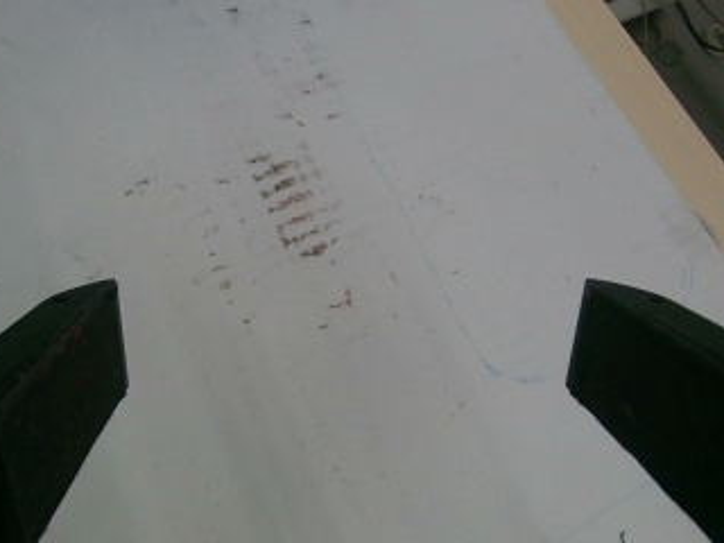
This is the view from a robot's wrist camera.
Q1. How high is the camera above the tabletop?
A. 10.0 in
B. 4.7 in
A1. A

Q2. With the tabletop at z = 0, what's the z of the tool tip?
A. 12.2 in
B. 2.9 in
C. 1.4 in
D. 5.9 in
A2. D

